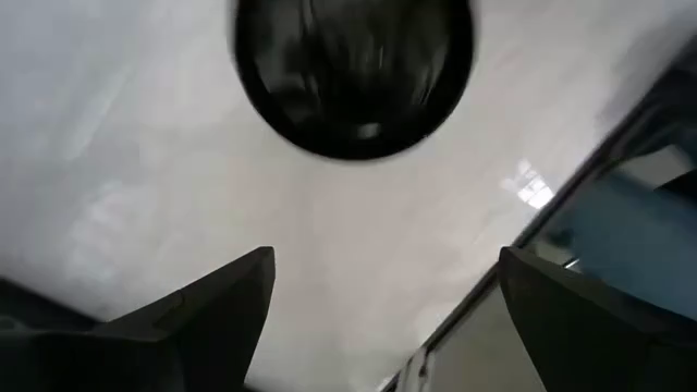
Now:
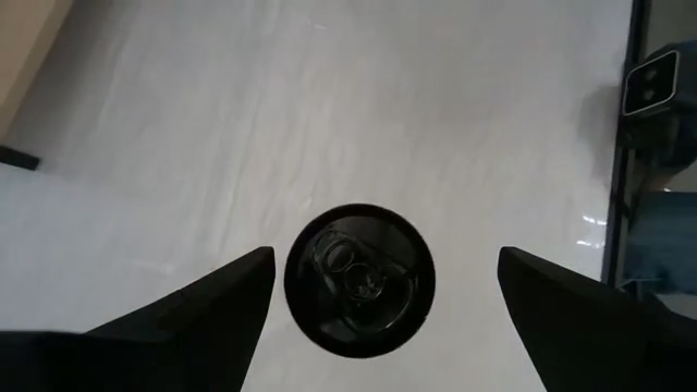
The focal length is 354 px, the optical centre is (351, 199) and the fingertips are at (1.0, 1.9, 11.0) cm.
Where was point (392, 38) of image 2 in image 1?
out of view
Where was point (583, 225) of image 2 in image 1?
[557, 160]
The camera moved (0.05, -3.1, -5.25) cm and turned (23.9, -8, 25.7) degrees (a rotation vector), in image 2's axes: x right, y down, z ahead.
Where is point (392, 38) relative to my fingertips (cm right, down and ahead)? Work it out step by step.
Match in image 1: out of view, so can't triangulate
Estimated depth ≈ 31.2 cm
Right of the camera = (x − centre x) × depth / focal length = (392 − 351) × 31.2 / 354 = 3.6 cm
Down from the camera = (y − centre y) × depth / focal length = (38 − 199) × 31.2 / 354 = -14.2 cm
Offset = (right, down, depth) − fingertips = (3.6, -14.2, 31.2) − (1.0, 1.9, 11.0) = (2.6, -16.1, 20.2) cm
Between the fingers? no
